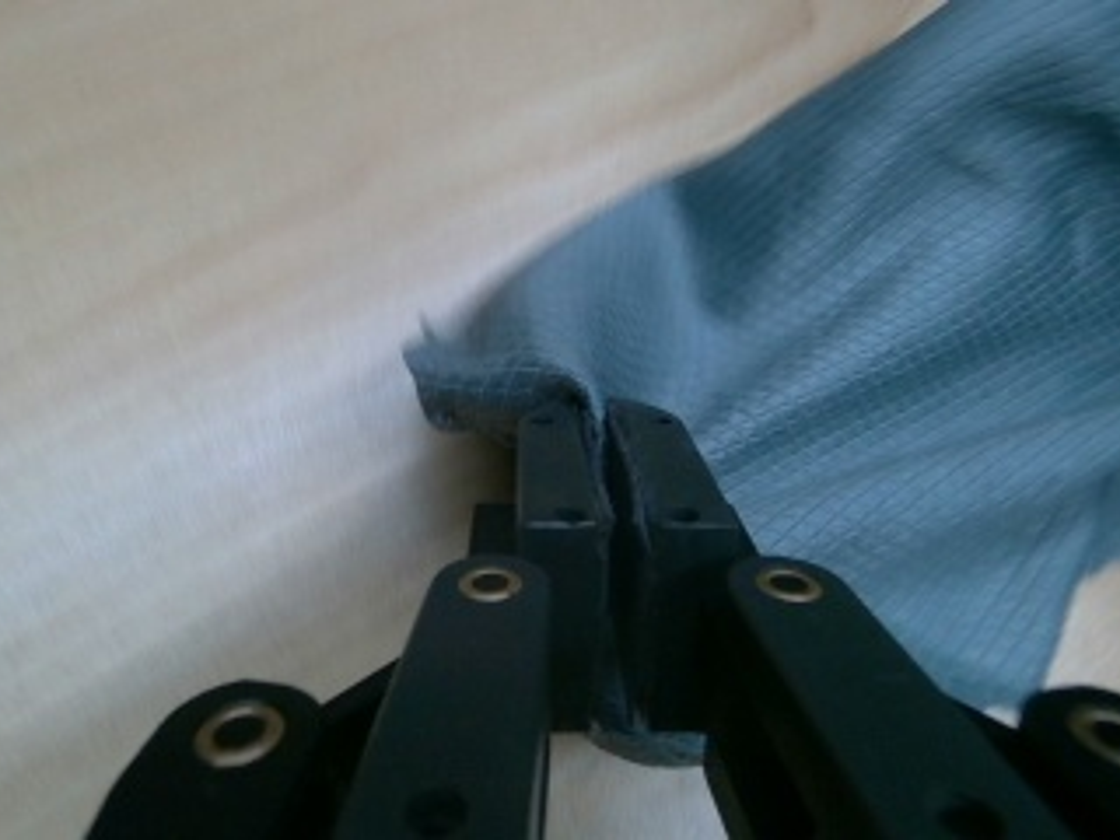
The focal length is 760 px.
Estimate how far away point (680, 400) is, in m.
0.153
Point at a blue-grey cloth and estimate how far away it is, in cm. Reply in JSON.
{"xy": [897, 299], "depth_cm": 16.6}
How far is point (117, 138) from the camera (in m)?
0.169
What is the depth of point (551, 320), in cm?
15.1
